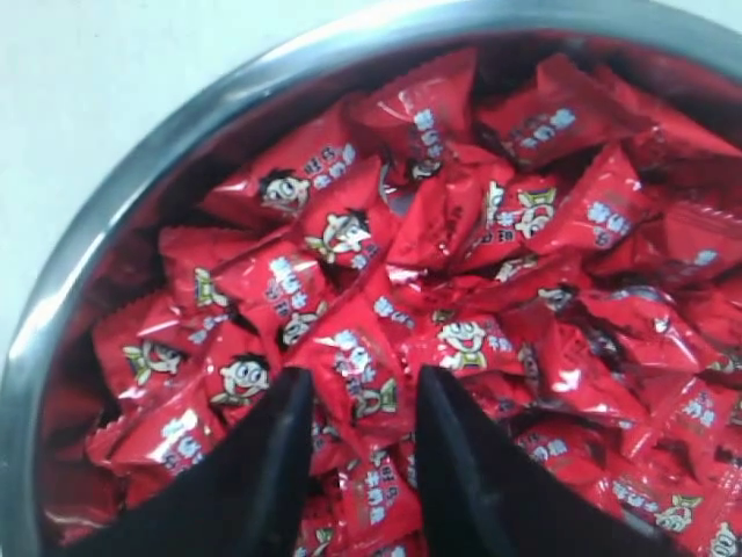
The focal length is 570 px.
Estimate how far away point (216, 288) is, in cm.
14.0
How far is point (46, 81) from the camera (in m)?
0.145
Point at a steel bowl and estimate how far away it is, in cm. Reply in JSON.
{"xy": [681, 57], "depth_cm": 12.2}
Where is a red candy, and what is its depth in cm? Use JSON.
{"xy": [562, 115], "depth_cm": 12.8}
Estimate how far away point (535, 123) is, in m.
0.131
